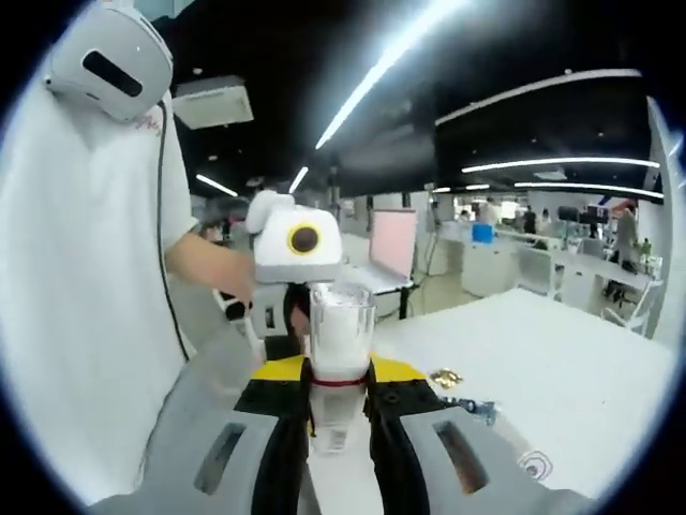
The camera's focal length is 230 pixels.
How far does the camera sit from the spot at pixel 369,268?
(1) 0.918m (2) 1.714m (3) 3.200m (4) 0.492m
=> 1
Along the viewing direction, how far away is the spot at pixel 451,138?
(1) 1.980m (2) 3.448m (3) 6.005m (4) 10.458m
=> 2
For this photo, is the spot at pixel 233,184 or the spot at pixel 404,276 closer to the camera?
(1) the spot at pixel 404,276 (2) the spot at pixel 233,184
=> 1
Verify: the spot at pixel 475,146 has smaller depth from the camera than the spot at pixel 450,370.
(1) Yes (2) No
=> 2
